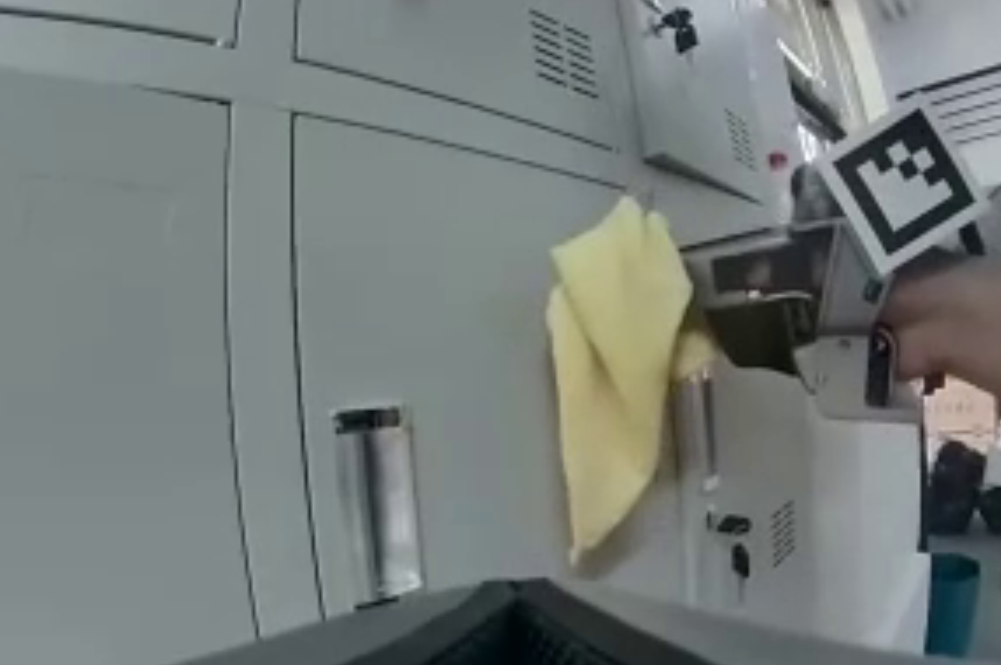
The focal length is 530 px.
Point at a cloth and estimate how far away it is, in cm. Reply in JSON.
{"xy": [610, 358], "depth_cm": 27.8}
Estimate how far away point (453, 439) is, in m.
0.282
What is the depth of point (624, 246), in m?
0.284
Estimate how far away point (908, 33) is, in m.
4.778
